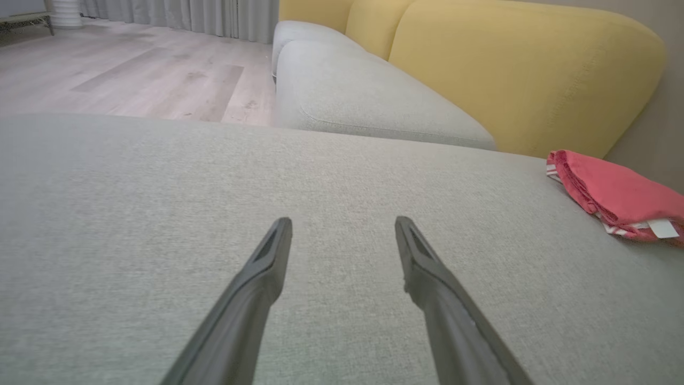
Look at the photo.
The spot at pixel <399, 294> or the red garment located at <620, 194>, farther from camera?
the red garment located at <620, 194>
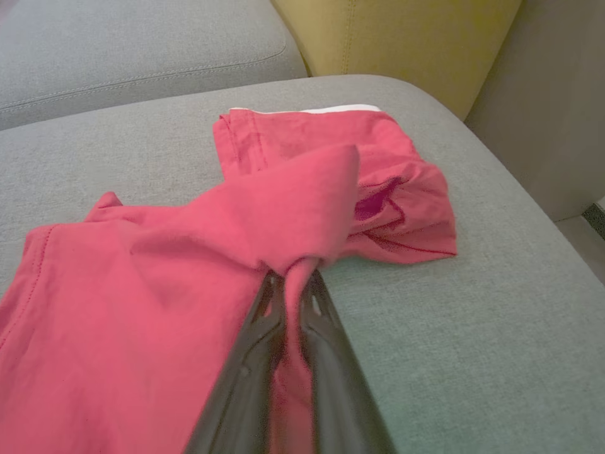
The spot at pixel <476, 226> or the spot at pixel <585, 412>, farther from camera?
the spot at pixel <476, 226>
